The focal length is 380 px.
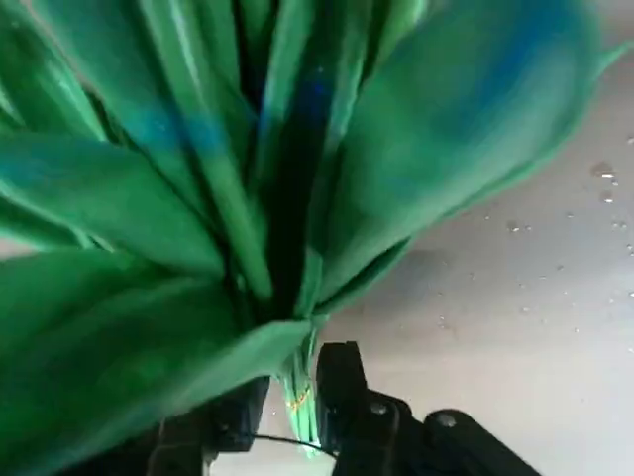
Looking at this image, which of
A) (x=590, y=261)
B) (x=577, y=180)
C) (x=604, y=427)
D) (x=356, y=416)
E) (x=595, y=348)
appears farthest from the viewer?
(x=604, y=427)

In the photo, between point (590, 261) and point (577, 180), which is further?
point (590, 261)

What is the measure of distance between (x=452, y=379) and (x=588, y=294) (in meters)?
0.083

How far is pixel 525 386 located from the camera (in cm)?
21.5

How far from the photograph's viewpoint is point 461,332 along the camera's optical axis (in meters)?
0.182

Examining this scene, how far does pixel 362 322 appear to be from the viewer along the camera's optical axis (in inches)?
6.97

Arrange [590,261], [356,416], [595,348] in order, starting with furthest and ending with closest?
[595,348] → [590,261] → [356,416]

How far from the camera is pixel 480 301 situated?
167 mm

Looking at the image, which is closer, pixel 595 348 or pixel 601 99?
pixel 601 99

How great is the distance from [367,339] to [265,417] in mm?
104

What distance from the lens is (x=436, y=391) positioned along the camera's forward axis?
0.719ft

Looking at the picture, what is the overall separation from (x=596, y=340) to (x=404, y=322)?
0.097 m

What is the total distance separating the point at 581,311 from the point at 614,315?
0.016 m

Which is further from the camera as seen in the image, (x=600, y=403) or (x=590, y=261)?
(x=600, y=403)

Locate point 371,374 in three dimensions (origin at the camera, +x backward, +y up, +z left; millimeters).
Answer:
(-207, -72, -28)

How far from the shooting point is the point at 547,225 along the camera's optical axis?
5.47 inches

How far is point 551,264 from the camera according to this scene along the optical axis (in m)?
0.152

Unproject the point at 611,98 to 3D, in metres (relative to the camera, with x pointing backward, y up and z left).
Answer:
(-0.108, 0.041, -0.083)

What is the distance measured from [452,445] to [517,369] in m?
0.137

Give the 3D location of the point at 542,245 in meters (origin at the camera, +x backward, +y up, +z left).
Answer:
(-0.145, -0.001, -0.085)

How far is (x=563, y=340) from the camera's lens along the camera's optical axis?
18.6cm

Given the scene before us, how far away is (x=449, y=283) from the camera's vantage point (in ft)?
0.523

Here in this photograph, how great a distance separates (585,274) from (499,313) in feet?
0.124
